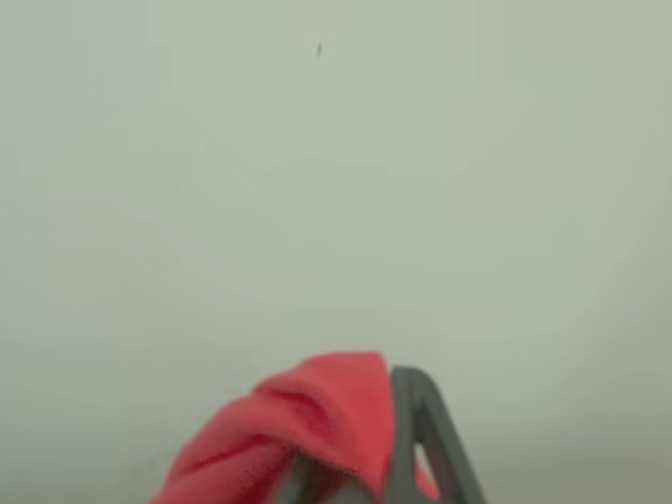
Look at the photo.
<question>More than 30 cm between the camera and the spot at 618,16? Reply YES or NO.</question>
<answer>YES</answer>
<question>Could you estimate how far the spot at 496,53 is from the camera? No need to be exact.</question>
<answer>approximately 54 cm</answer>
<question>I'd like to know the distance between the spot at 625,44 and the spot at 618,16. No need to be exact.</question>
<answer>approximately 2 cm</answer>
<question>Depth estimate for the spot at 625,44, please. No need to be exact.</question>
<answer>approximately 56 cm</answer>
